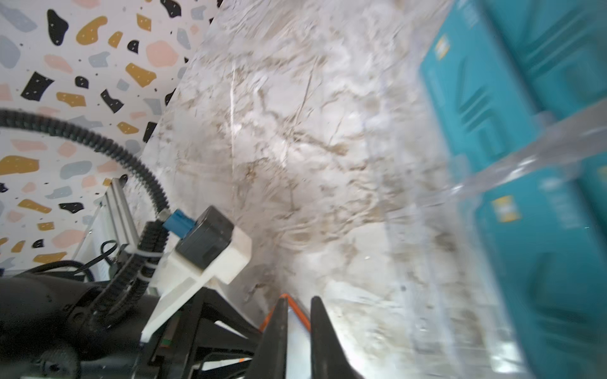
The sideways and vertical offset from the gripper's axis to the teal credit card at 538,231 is 0.101m right and 0.032m up.
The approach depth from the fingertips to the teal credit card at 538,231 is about 0.009m.
